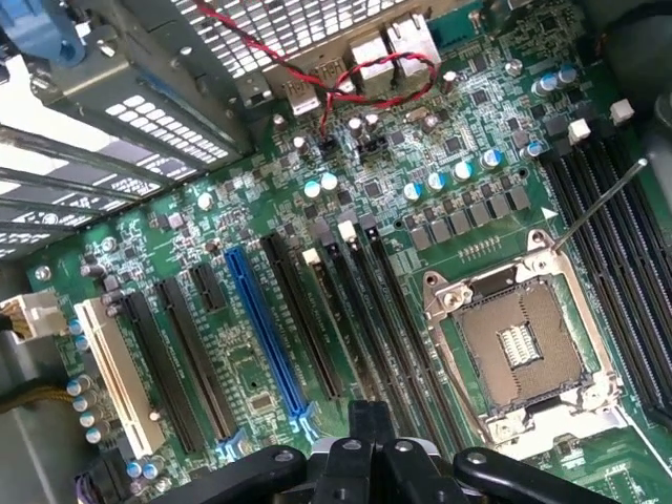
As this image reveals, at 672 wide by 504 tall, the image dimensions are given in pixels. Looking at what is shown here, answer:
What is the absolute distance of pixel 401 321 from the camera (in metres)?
0.211

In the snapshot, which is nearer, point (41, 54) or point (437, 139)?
point (41, 54)

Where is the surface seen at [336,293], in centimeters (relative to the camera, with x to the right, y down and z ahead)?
(0.1, 1.9, 21.4)

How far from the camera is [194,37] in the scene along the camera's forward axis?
5.51 inches

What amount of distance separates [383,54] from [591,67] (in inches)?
4.23

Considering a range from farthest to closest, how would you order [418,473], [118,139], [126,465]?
[126,465] > [118,139] > [418,473]

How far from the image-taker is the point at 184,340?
21.3 cm

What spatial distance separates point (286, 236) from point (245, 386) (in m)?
0.084

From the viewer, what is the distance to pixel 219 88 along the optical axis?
0.178 m

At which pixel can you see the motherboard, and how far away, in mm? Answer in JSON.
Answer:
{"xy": [243, 369], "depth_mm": 221}

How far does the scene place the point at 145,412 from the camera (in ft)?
0.711

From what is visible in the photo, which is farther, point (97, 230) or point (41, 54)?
point (97, 230)

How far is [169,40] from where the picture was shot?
0.443ft

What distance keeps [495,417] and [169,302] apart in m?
0.176

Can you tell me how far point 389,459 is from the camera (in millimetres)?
94

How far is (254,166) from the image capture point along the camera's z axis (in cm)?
21.7

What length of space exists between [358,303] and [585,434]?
0.406 ft

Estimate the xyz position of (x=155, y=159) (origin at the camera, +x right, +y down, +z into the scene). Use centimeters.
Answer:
(-7.7, -4.2, 17.7)
